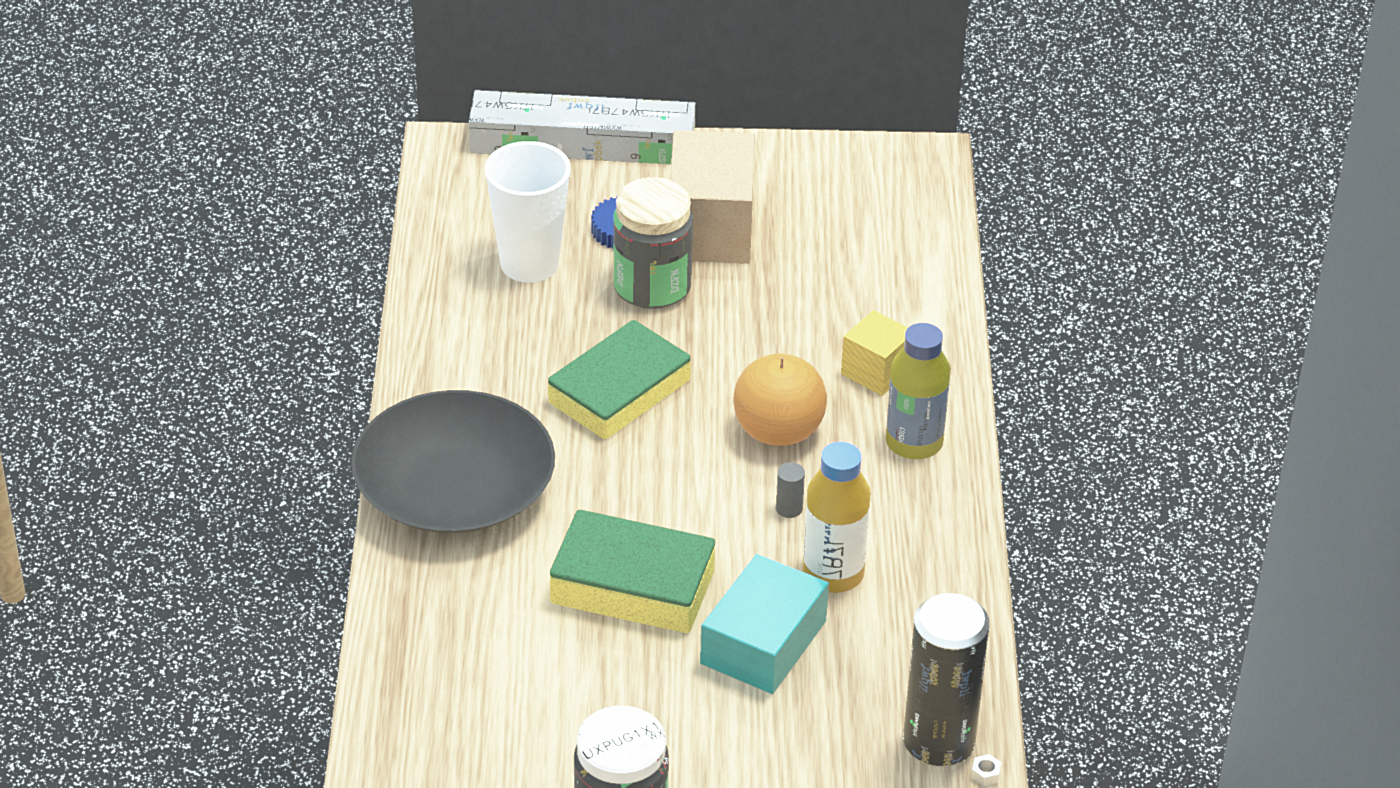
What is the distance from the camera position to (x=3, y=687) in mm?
3557

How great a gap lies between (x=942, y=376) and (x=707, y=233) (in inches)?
11.75

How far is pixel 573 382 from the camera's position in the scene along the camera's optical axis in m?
2.56

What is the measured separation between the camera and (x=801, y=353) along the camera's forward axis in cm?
263.7

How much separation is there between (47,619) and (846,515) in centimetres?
152.7

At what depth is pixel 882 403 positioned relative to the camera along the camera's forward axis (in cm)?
259.4

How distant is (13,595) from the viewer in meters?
3.65

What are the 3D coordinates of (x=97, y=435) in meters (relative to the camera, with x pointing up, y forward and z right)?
(-0.050, 3.860, -0.731)

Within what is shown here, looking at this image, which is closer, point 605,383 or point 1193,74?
point 605,383

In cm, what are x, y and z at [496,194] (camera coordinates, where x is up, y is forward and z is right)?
(16.5, 263.3, -16.8)

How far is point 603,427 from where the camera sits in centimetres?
254.6

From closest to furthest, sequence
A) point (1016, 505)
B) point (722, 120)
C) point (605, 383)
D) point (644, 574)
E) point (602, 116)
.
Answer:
point (644, 574) → point (605, 383) → point (602, 116) → point (722, 120) → point (1016, 505)

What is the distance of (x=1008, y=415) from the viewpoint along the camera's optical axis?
12.858 ft

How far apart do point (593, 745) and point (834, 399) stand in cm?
52.4

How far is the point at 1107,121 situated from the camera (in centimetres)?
435.8

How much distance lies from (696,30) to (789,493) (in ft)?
2.31

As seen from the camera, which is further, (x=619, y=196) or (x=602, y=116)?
(x=602, y=116)
